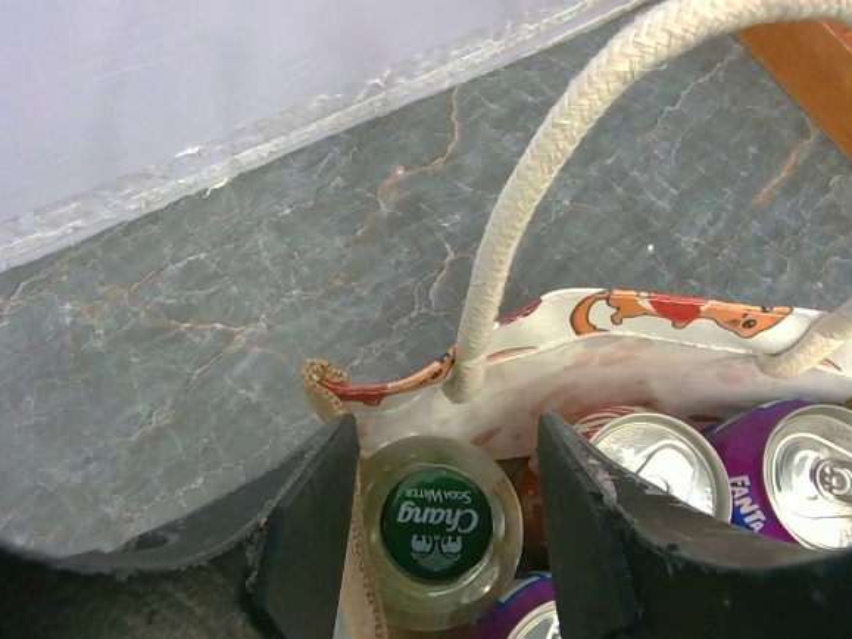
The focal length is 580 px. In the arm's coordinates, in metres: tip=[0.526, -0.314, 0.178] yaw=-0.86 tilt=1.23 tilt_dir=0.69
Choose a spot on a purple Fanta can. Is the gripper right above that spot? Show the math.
Purple Fanta can: pixel (737, 438)
Spot straight below the gripper: (431, 493)
Gap right in the image ≈ 0.112 m
Gap up in the image ≈ 0.009 m
Image right, in the arm's axes = (cos(yaw), sin(yaw)) = (cos(-0.86), sin(-0.86)) = (0.652, -0.758)
Image up, in the arm's axes = (-sin(yaw), cos(yaw)) = (0.758, 0.652)
Move = gap right × image right + gap up × image up = 0.112 × (0.652, -0.758) + 0.009 × (0.758, 0.652) = (0.080, -0.079) m
Goal = tip + move = (0.526, -0.314) + (0.080, -0.079) = (0.606, -0.393) m
Length of the move = √(0.080² + (-0.079)²) = 0.112 m
Lined up (within 0.02 m)? 0.112 ≥ 0.02, so no
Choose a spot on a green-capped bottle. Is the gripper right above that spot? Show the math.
Green-capped bottle: pixel (440, 504)
Spot straight below the gripper: (431, 493)
Gap right in the image ≈ -0.001 m
Gap up in the image ≈ -0.021 m
Image right, in the arm's axes = (cos(yaw), sin(yaw)) = (cos(-0.86), sin(-0.86)) = (0.652, -0.758)
Image up, in the arm's axes = (-sin(yaw), cos(yaw)) = (0.758, 0.652)
Move = gap right × image right + gap up × image up = -0.001 × (0.652, -0.758) + (-0.021) × (0.758, 0.652) = (-0.017, -0.013) m
Goal = tip + move = (0.526, -0.314) + (-0.017, -0.013) = (0.509, -0.327) m
Length of the move = √((-0.017)² + (-0.013)²) = 0.021 m
Lined up (within 0.02 m)? 0.021 ≥ 0.02, so no
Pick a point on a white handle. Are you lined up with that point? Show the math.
White handle: pixel (673, 28)
Spot straight below the gripper: (431, 493)
Gap right in the image ≈ 0.037 m
Gap up in the image ≈ 0.054 m
Image right, in the arm's axes = (cos(yaw), sin(yaw)) = (cos(-0.86), sin(-0.86)) = (0.652, -0.758)
Image up, in the arm's axes = (-sin(yaw), cos(yaw)) = (0.758, 0.652)
Move = gap right × image right + gap up × image up = 0.037 × (0.652, -0.758) + 0.054 × (0.758, 0.652) = (0.065, 0.007) m
Goal = tip + move = (0.526, -0.314) + (0.065, 0.007) = (0.591, -0.307) m
Length of the move = √(0.065² + 0.007²) = 0.065 m
Lined up (within 0.02 m)? 0.065 ≥ 0.02, so no
